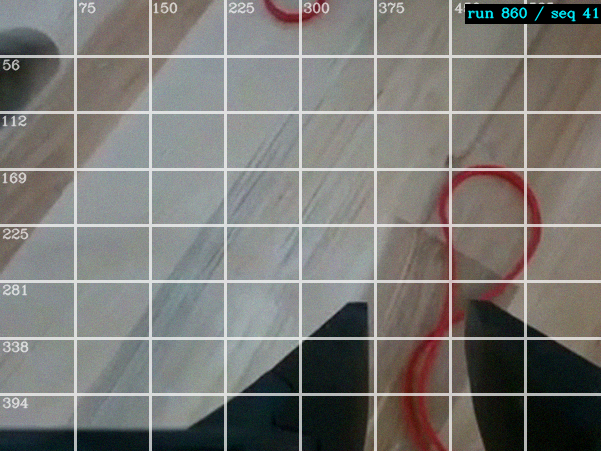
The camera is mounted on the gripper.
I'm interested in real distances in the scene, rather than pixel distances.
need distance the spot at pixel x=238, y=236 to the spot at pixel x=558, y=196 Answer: Close to 95 mm.
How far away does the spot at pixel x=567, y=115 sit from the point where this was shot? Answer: The depth is 164 mm.
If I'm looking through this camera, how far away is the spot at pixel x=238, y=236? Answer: It's 168 mm away.
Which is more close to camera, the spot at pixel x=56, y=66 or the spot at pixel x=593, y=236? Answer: It's the spot at pixel x=593, y=236.
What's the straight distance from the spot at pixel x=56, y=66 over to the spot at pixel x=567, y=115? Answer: About 163 mm apart.
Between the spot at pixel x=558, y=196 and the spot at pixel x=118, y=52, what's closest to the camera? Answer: I'd say the spot at pixel x=558, y=196.
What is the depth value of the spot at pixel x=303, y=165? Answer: That's 171 mm.
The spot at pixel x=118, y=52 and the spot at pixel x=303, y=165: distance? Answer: That's roughly 73 mm.
